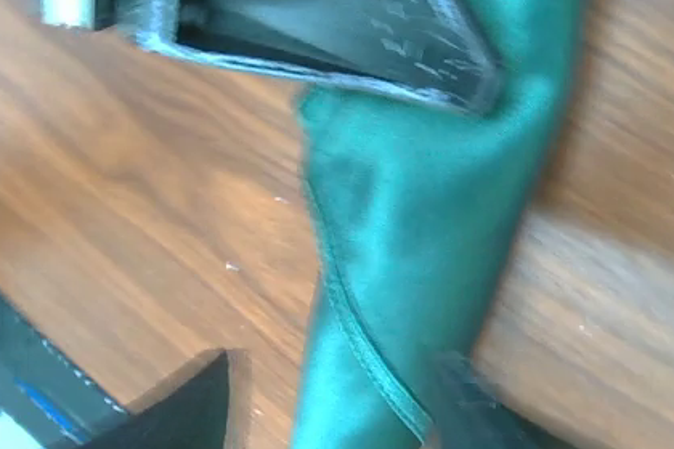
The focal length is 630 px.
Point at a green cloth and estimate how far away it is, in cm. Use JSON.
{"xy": [416, 190], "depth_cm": 17.4}
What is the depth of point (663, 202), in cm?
16.8
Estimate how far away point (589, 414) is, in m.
0.21
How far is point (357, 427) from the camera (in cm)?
20.2
